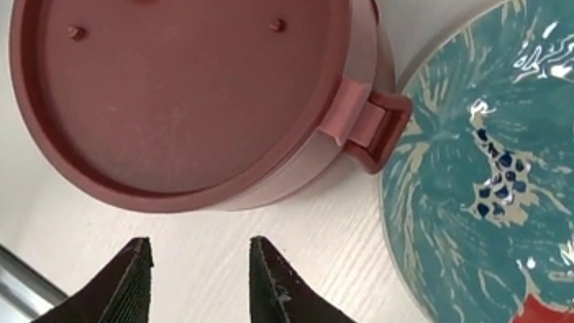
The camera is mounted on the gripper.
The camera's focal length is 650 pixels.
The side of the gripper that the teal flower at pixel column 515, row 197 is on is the right.
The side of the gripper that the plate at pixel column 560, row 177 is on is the right.
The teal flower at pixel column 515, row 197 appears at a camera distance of 337 mm.
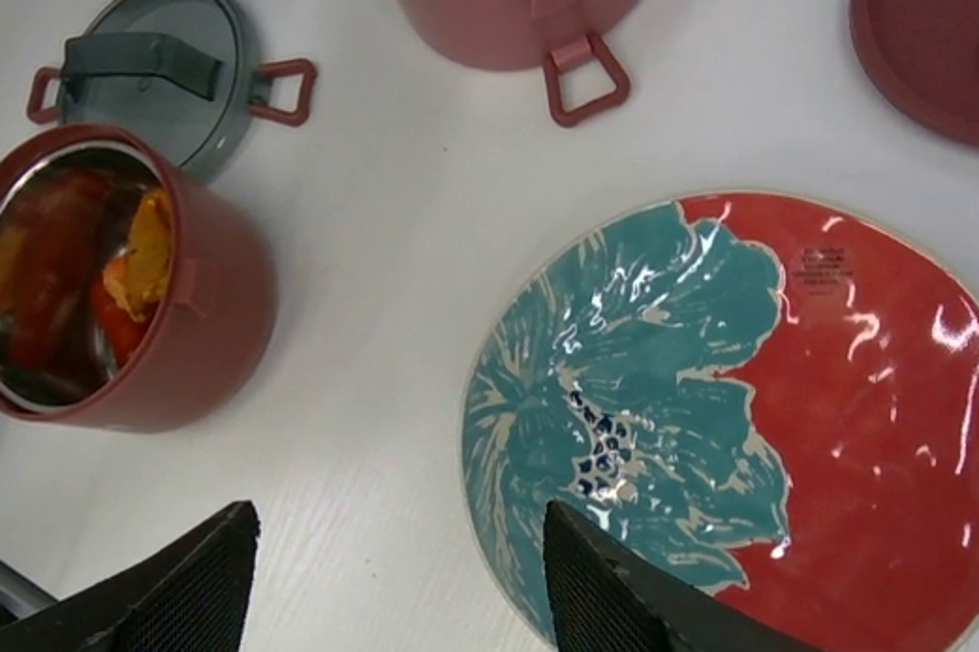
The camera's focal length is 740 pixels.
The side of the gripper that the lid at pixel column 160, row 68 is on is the left.
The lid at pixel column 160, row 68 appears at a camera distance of 401 mm.
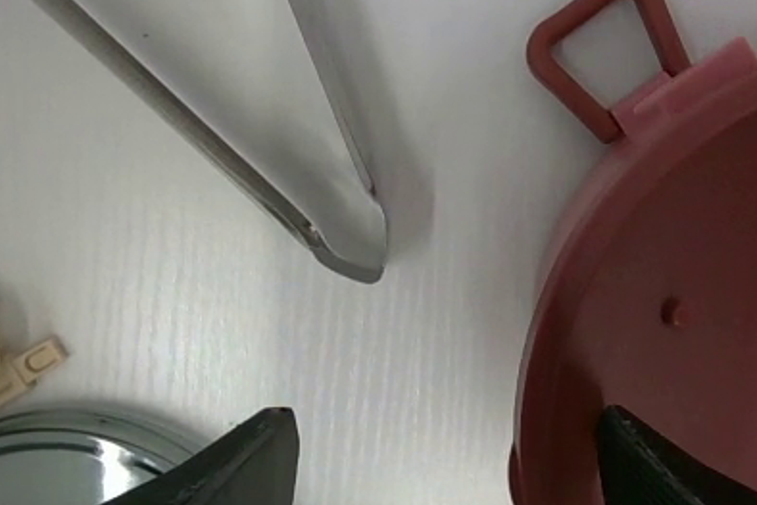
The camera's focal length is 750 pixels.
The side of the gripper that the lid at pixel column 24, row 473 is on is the left.
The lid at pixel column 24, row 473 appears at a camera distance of 228 mm.
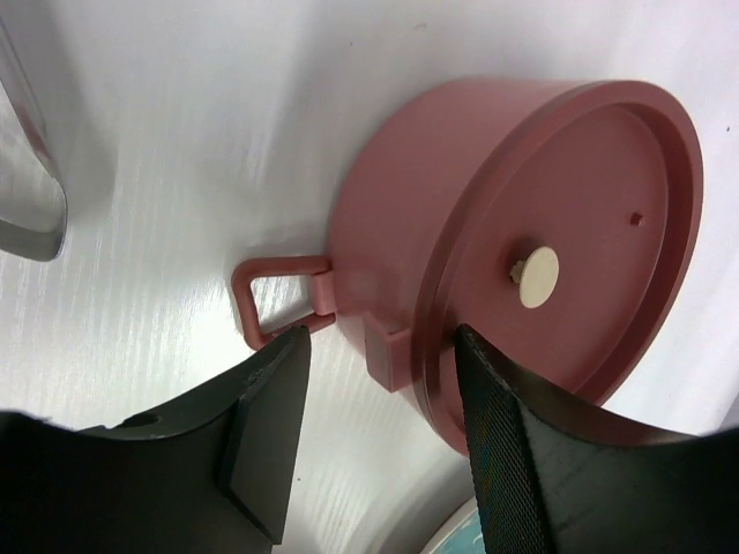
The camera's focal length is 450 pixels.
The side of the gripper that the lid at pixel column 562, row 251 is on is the right.
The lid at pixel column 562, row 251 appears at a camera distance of 163 mm.
